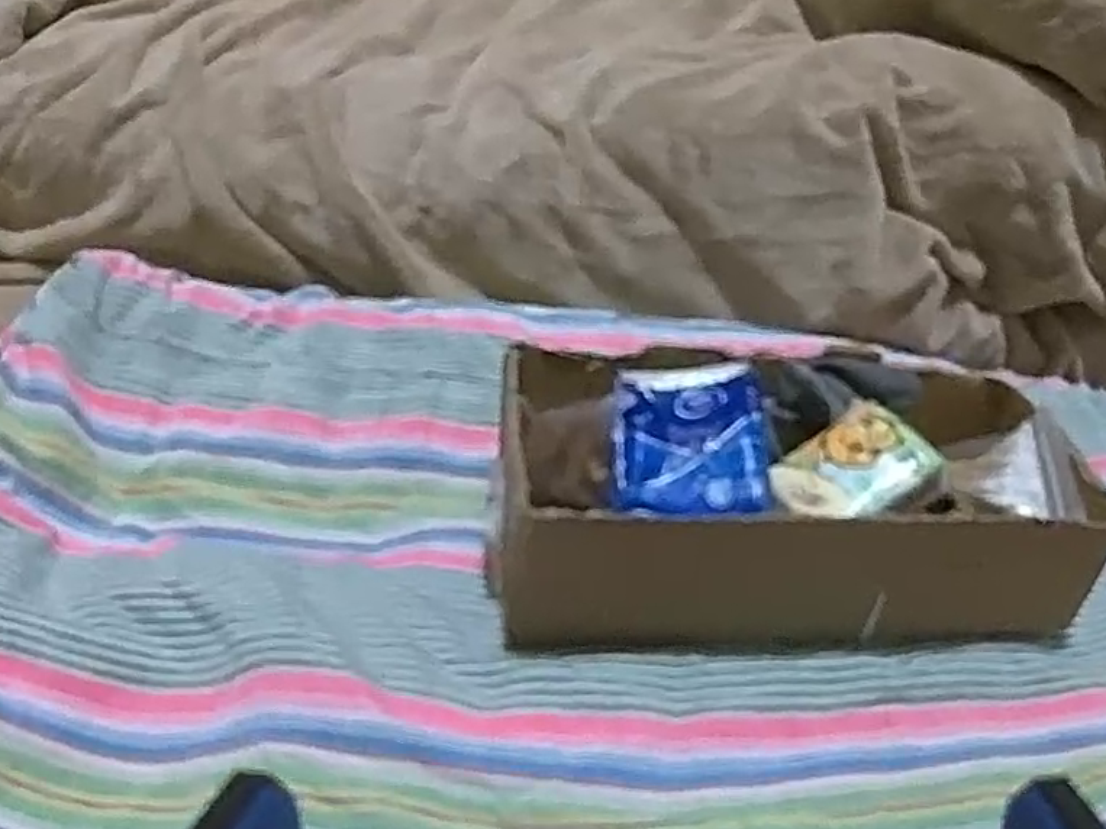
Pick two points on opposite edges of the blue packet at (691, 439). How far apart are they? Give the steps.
Actual span ≈ 6.0 cm
Edge pixels: (612, 439), (770, 439)
Span in pixels = 770 - 612 = 158 px
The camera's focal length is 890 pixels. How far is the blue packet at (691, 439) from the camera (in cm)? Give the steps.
Distance = focal length × actual span / span in pixels = 890 × 6.0 / 158 = 33.8 cm
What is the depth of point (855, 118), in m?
0.497
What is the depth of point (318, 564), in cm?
35.3
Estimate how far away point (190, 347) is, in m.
0.413
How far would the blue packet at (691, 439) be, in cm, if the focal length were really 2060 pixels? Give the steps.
Distance = focal length × actual span / span in pixels = 2060 × 6.0 / 158 = 78.2 cm
